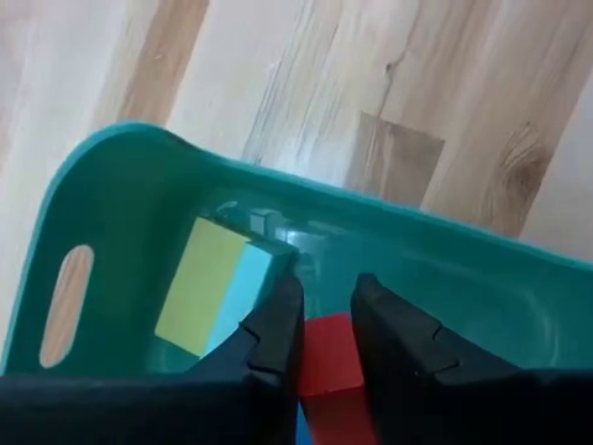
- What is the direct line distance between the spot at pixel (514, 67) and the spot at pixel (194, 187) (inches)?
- The distance is about 6.0 inches.
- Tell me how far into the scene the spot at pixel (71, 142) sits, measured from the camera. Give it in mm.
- That's 213 millimetres.
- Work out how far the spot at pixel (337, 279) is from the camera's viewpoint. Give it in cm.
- Around 18.4 centimetres.
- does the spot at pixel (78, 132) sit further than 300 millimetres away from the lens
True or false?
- false
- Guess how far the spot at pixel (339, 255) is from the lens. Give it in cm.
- It's roughly 18.3 centimetres from the lens.
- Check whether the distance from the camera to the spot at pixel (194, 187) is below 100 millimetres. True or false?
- false
